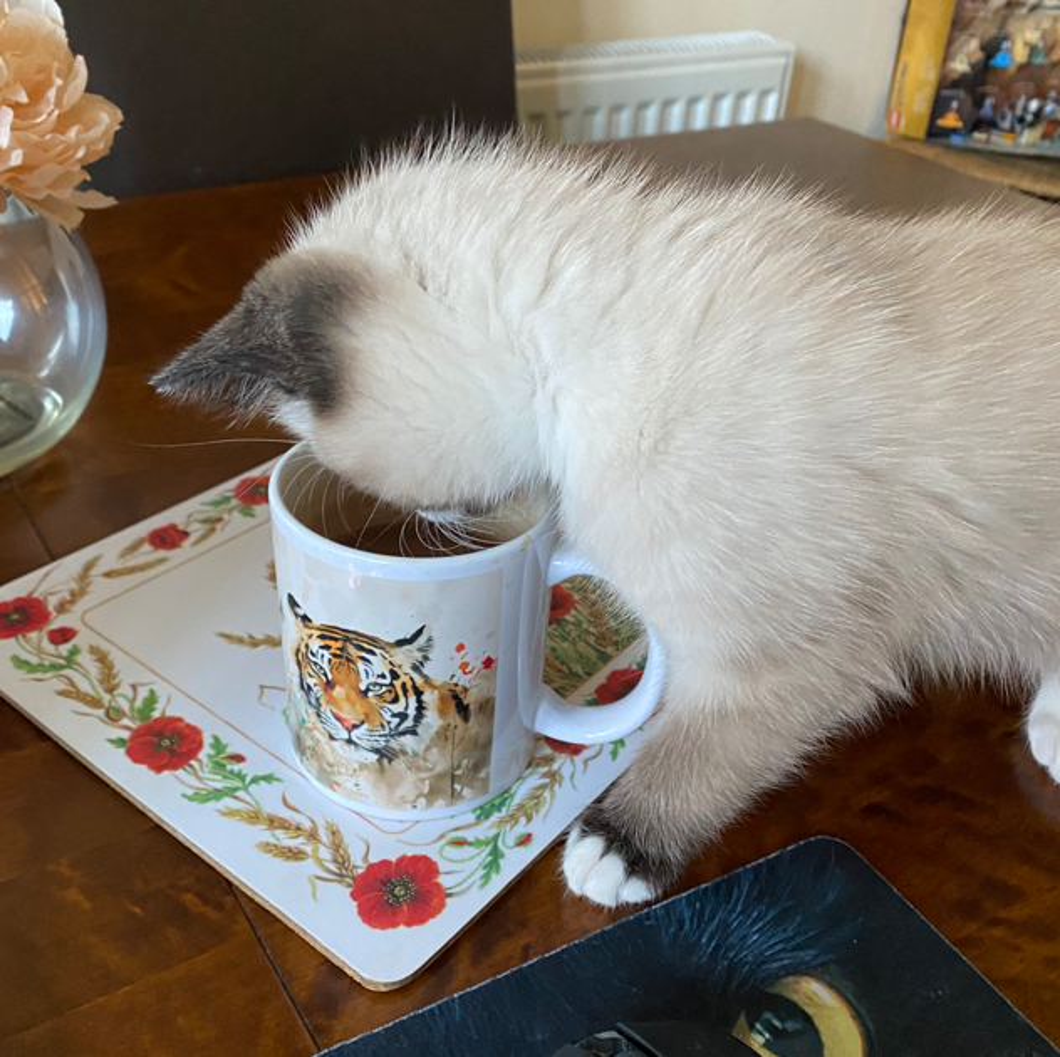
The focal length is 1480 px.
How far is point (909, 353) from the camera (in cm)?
42.5
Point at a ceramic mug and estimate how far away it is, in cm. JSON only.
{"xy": [426, 663], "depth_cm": 42.0}
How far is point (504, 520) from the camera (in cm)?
47.1
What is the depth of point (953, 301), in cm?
44.6
